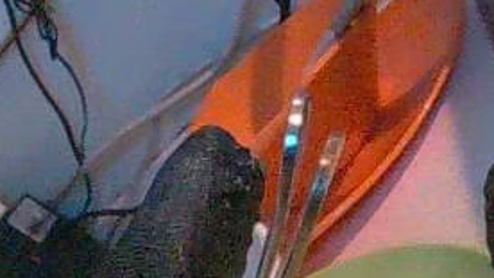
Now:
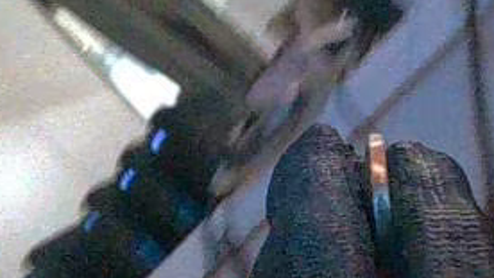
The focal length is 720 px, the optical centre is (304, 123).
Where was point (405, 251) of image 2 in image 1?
on the gripper
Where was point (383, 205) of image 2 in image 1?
on the gripper
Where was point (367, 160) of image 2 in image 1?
on the gripper
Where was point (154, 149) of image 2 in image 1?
out of view
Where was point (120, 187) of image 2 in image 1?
out of view
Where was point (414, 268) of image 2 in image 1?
on the gripper
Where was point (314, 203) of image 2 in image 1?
on the gripper
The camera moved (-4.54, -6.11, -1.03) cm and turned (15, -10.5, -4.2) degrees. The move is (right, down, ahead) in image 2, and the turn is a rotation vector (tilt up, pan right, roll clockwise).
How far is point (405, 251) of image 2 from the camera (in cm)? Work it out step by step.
In image 1: it moves with the camera, so can't triangulate
Depth ≈ 7.3 cm
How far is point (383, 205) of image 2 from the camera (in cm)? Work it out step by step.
In image 1: it moves with the camera, so can't triangulate
Depth ≈ 8.2 cm
